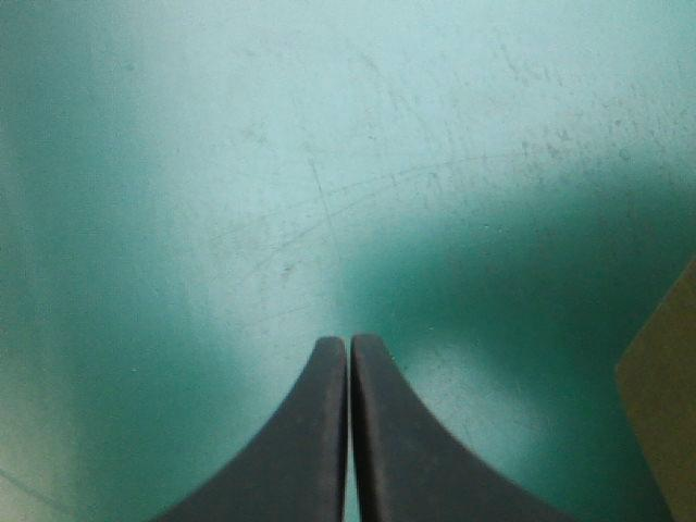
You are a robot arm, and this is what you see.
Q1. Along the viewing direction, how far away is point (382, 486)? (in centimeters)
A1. That's 6.6 centimeters.

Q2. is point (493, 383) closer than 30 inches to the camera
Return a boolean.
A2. true

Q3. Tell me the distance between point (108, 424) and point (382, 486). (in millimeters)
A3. About 243 millimeters apart.

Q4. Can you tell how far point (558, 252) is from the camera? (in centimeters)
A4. Point (558, 252) sits about 35.3 centimeters away.

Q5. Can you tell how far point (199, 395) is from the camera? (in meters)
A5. 0.281 meters, roughly.

